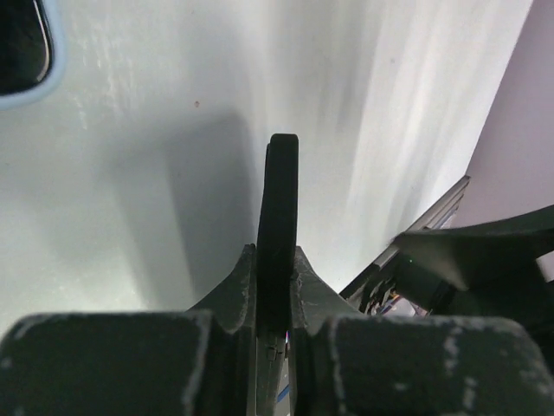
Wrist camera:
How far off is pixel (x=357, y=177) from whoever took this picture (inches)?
Depth: 11.1 inches.
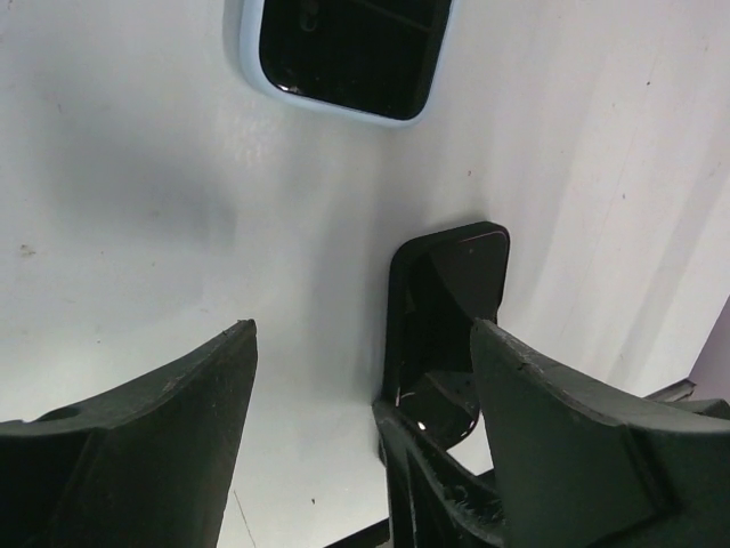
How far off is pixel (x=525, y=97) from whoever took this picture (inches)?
Depth: 8.8 inches.
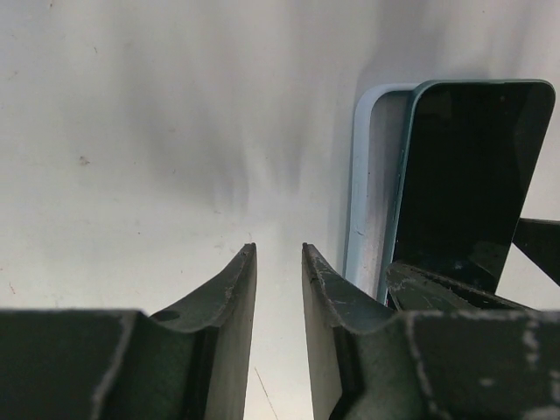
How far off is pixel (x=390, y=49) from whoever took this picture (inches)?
Depth: 6.0 inches.
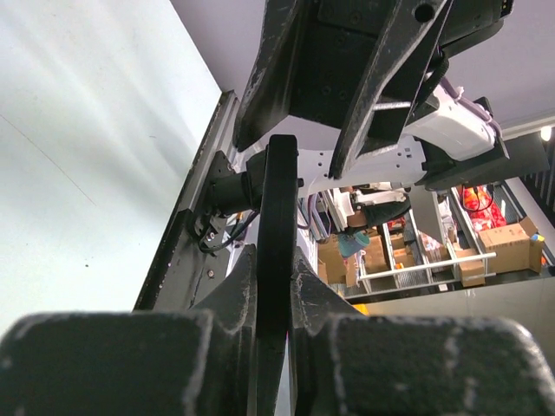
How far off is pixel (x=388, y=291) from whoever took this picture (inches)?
Depth: 171.4 inches.
